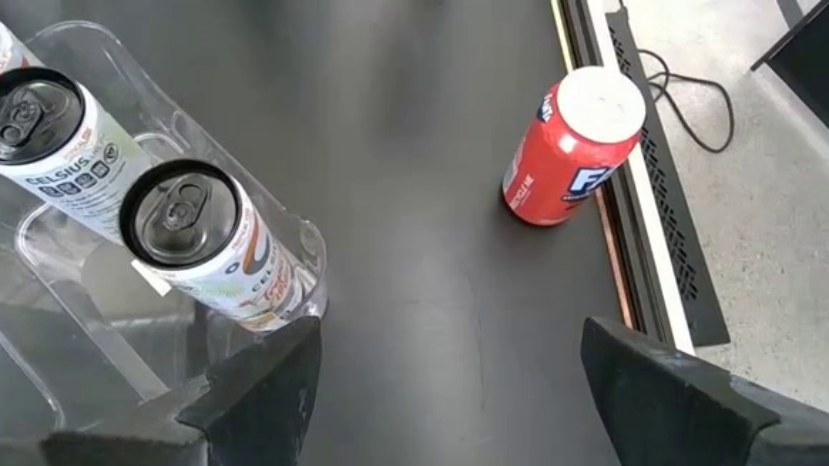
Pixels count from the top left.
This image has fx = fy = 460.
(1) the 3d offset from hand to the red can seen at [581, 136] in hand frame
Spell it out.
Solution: Right: ninety-three millimetres; up: twenty-eight millimetres; forward: one hundred eighty-five millimetres.
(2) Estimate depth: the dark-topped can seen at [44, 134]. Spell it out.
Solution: Two hundred fourteen millimetres.
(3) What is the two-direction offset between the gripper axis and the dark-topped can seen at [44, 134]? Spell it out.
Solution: Left: one hundred eighty-one millimetres; up: thirty-five millimetres.
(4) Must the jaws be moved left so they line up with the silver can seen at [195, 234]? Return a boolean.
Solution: True
